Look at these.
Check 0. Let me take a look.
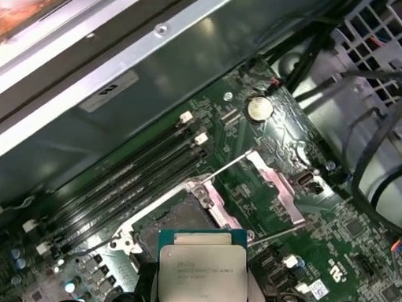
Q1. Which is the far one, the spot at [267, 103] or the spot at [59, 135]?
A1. the spot at [267, 103]

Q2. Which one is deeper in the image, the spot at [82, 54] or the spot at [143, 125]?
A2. the spot at [143, 125]

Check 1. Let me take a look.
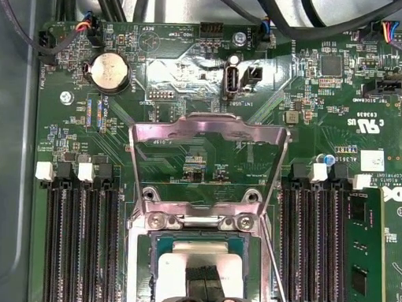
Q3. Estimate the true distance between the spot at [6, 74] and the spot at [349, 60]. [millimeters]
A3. 179 millimetres

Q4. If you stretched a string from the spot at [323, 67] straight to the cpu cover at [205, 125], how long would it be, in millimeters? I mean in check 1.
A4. 99 millimetres

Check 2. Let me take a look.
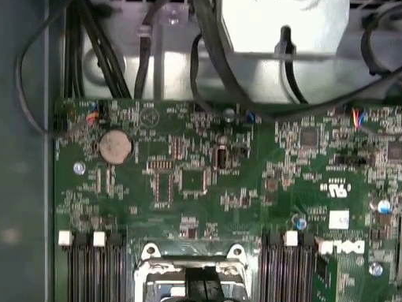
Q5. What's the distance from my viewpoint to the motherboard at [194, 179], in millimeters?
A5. 201 millimetres

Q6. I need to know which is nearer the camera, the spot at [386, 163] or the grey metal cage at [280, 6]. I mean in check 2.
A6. the grey metal cage at [280, 6]

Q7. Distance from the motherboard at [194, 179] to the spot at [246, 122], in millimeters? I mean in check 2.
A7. 49 millimetres

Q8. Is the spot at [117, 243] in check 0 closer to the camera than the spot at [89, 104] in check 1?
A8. no

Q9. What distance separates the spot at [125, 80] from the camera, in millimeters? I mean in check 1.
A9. 165 millimetres

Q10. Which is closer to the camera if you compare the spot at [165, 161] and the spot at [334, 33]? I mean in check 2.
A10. the spot at [334, 33]

